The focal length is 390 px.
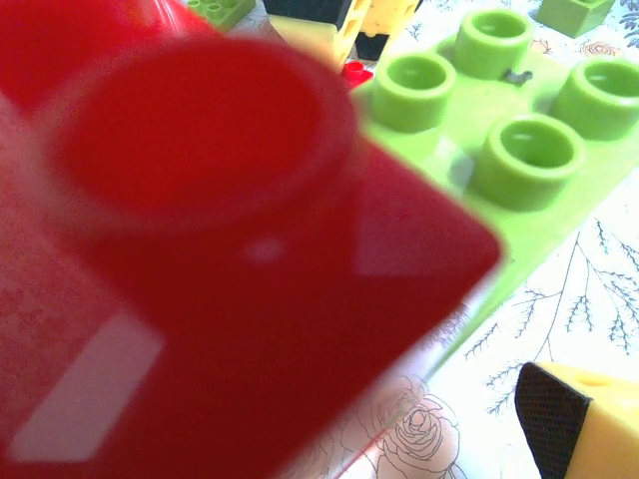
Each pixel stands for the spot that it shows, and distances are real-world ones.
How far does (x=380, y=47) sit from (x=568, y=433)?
0.691 feet

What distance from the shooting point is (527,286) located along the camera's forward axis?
0.151 metres

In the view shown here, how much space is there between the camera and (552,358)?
13.5cm

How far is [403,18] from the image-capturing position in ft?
0.710

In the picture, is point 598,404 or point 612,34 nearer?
point 598,404

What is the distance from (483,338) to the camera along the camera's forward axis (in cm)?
13.9

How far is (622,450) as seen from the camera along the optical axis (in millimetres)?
62

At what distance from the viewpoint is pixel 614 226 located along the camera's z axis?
0.548 feet

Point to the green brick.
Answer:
(499, 111)

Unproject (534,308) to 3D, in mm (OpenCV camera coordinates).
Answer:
(80, 26, 146)

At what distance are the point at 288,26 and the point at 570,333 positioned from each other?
0.559 feet

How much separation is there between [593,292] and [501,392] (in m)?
0.058

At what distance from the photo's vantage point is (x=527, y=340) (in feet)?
0.456

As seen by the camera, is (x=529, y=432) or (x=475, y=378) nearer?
(x=529, y=432)

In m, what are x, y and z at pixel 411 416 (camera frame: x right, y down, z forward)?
(0.029, 0.057, 0.125)

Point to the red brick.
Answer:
(231, 270)

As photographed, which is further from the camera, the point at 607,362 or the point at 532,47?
the point at 532,47

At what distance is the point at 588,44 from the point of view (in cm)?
24.7

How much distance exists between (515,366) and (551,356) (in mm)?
14
